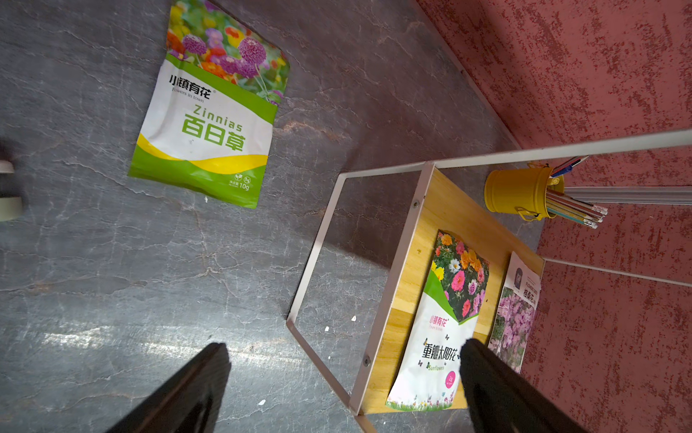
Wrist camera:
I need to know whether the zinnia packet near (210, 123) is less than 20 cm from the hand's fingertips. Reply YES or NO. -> NO
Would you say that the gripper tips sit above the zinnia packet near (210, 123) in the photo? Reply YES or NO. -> NO
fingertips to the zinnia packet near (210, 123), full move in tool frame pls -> 13.8 cm to the left, 5.4 cm up, 20.2 cm forward
